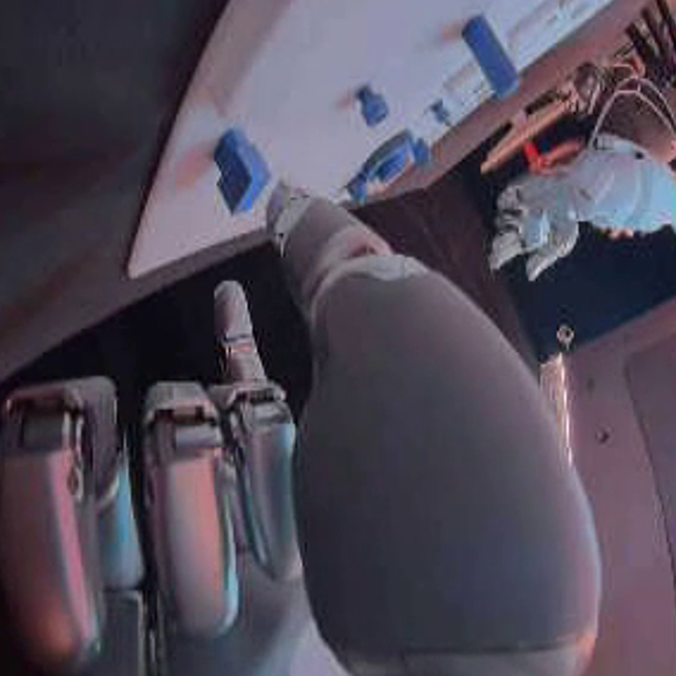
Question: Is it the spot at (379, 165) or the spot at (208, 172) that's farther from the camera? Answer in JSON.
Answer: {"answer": "spot at (379, 165)"}

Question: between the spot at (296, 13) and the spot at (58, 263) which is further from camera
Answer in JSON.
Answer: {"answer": "spot at (58, 263)"}

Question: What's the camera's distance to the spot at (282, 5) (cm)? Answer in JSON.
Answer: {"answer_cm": 7.4}

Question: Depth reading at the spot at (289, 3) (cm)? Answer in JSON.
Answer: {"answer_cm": 7.3}

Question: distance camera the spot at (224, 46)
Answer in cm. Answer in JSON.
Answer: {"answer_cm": 8.5}

